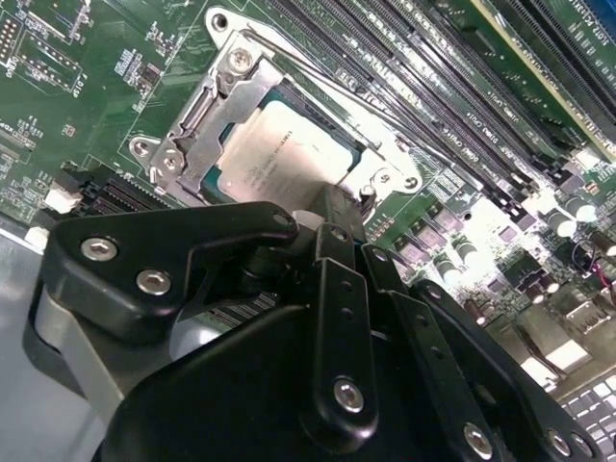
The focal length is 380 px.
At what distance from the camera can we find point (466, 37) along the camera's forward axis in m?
0.128

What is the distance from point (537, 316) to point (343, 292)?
14.6 centimetres

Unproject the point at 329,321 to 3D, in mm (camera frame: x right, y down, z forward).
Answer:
(5, 20, 80)

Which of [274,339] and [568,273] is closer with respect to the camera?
[274,339]

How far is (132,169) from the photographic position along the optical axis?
0.512 feet

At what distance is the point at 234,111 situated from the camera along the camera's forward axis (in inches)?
5.46

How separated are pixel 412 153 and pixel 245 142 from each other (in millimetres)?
67

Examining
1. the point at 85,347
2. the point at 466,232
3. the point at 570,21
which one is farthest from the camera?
the point at 466,232

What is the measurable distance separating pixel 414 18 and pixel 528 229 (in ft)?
0.352

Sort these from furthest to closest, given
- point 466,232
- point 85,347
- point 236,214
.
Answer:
point 466,232 → point 236,214 → point 85,347

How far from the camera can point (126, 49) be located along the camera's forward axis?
0.134 m

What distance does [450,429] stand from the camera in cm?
6.7

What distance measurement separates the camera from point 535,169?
150mm

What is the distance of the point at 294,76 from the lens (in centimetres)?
13.8

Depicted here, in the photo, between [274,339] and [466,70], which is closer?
[274,339]

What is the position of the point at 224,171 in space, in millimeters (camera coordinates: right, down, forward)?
(-32, -22, 149)

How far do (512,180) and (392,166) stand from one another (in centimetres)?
5.1

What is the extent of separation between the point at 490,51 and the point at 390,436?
11.8cm

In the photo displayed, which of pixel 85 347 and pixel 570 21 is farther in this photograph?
pixel 570 21

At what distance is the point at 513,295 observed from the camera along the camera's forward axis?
0.192 metres

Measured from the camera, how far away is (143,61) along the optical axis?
13.6 cm

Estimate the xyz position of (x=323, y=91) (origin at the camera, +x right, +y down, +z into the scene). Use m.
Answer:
(0.006, -0.051, 0.141)

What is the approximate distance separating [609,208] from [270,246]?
0.521 ft
